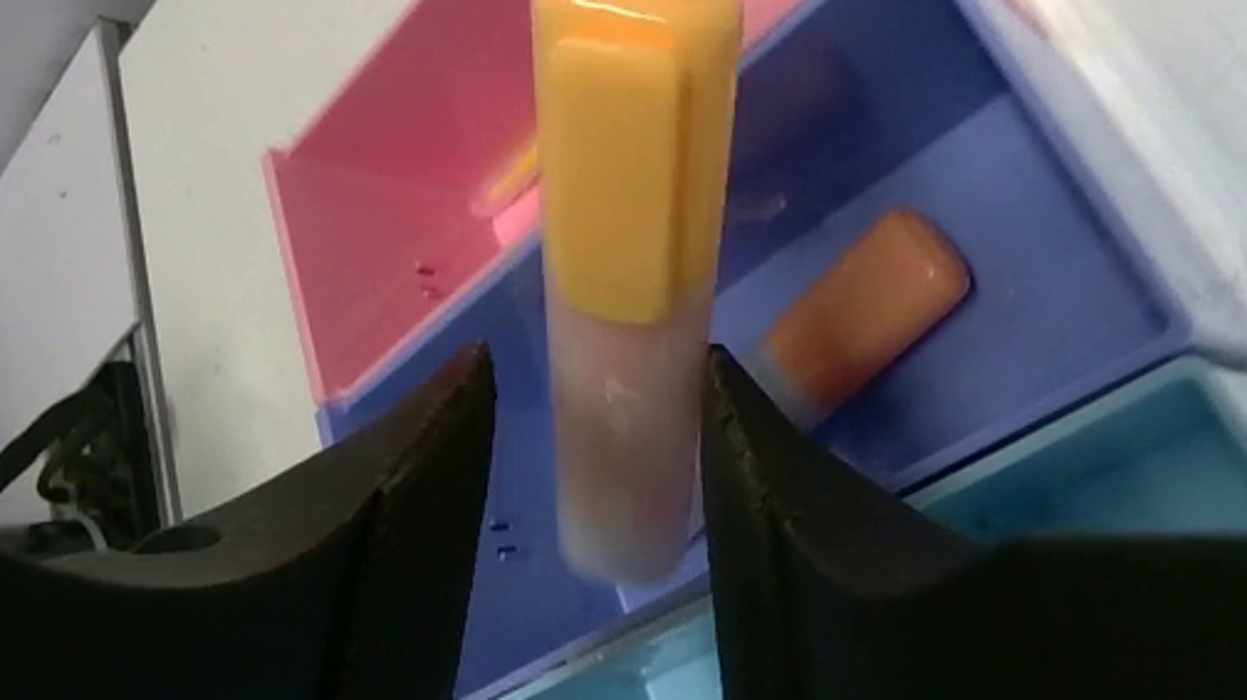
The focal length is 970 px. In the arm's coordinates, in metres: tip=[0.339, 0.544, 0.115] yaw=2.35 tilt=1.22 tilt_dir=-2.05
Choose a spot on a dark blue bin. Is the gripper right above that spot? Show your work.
Dark blue bin: pixel (887, 97)
Where the gripper would land: (595, 367)
Gap right in the picture: about 0.026 m
Gap up in the picture: about 0.055 m
Picture right, in the arm's axes = (cos(yaw), sin(yaw)) = (cos(2.35), sin(2.35)) = (-0.703, 0.711)
Picture up, in the arm's axes = (-sin(yaw), cos(yaw)) = (-0.711, -0.703)
Move = gap right * picture right + gap up * picture up = 0.026 * (-0.703, 0.711) + 0.055 * (-0.711, -0.703) = (-0.057, -0.020) m
New position = tip + move = (0.339, 0.544) + (-0.057, -0.020) = (0.282, 0.524) m
Distance to move = sqrt((-0.057)^2 + (-0.020)^2) = 0.060 m
Lined up (within 0.02 m)? 0.060 >= 0.02, so no
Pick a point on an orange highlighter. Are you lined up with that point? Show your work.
Orange highlighter: pixel (632, 28)
Where the gripper would land: (595, 367)
Gap right in the picture: about 0.033 m
Gap up in the picture: about 0.033 m
Picture right, in the arm's axes = (cos(yaw), sin(yaw)) = (cos(2.35), sin(2.35)) = (-0.703, 0.711)
Picture up, in the arm's axes = (-sin(yaw), cos(yaw)) = (-0.711, -0.703)
Move = gap right * picture right + gap up * picture up = 0.033 * (-0.703, 0.711) + 0.033 * (-0.711, -0.703) = (-0.047, 0.000) m
New position = tip + move = (0.339, 0.544) + (-0.047, 0.000) = (0.292, 0.544) m
Distance to move = sqrt((-0.047)^2 + 0.000^2) = 0.047 m
Lined up (within 0.02 m)? 0.047 >= 0.02, so no
